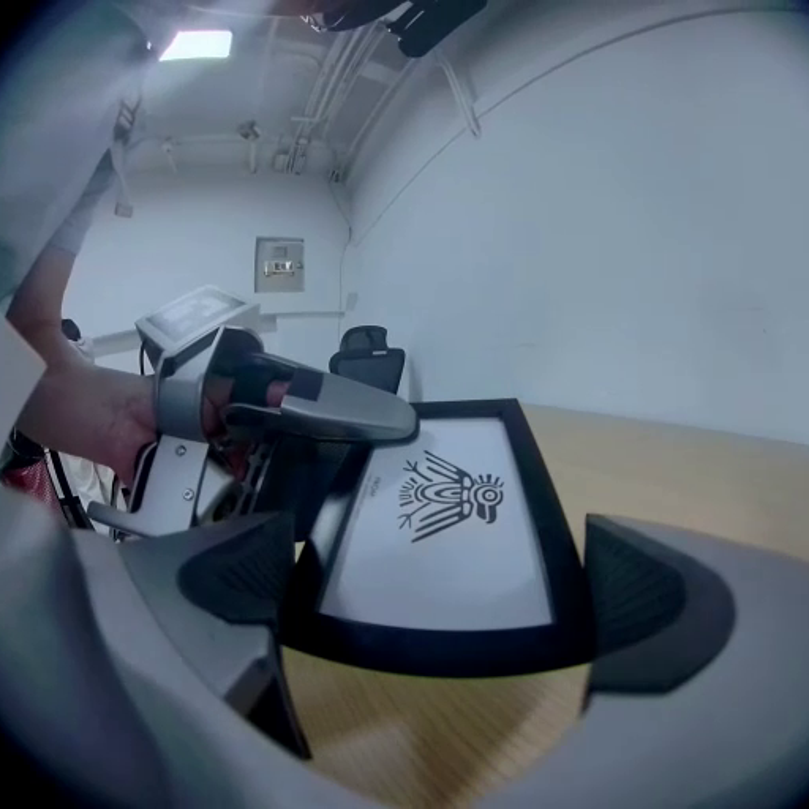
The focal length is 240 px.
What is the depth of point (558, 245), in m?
0.657
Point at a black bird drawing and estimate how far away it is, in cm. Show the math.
Pixel: (440, 495)
Edges: (400, 496), (503, 496)
Size in pixels = 503 − 400 = 103 px
Real size ≈ 4.7 cm
Depth = focal length × real size ÷ size in pixels = 240 × 4.7 ÷ 103 = 11.0 cm
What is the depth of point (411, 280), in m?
1.471
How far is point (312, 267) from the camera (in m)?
1.769
